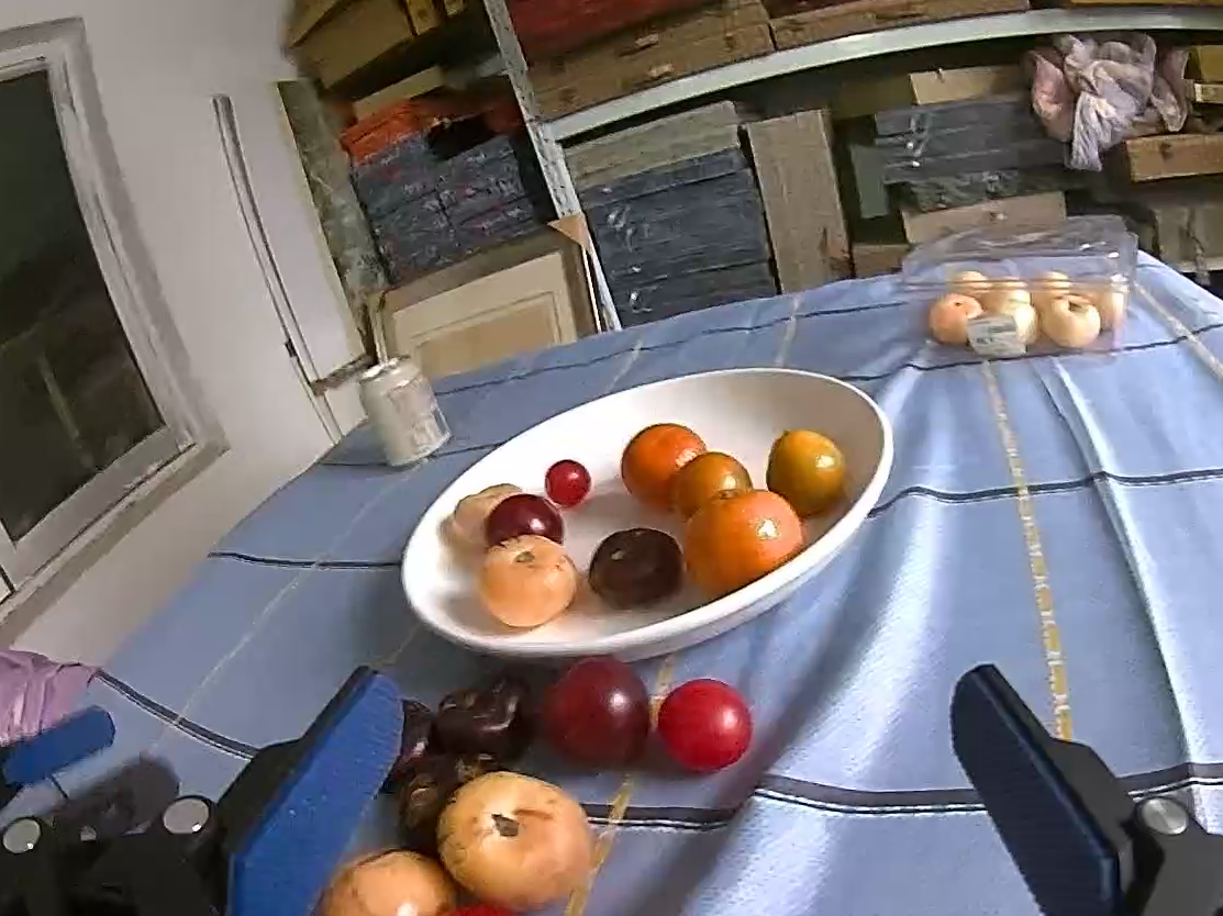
Would a person facing the camera need to reach to their left to get the white bowl @ <833, 406>? Answer: Yes
If the pale peach were nudged slightly leftward in the image, would it get farther sideways from the red tomato @ <704, 725>? Answer: Yes
If a horizontal line swept down the image from its top edge, which would it touch first, the dark purple fruit @ <636, 567> or the red tomato @ <704, 725>? Answer: The dark purple fruit
